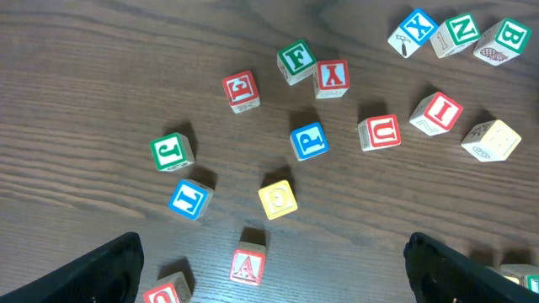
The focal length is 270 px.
| measured depth of the green-lettered cube at x=171, y=146 | 26.6 centimetres |
| breadth of the yellow cube at x=280, y=204 | 3.0 centimetres |
| depth to the yellow cube at x=280, y=204 | 26.1 centimetres |
| the red-framed cube at x=238, y=83 / the green-lettered cube at x=171, y=146 distance | 9.1 centimetres |
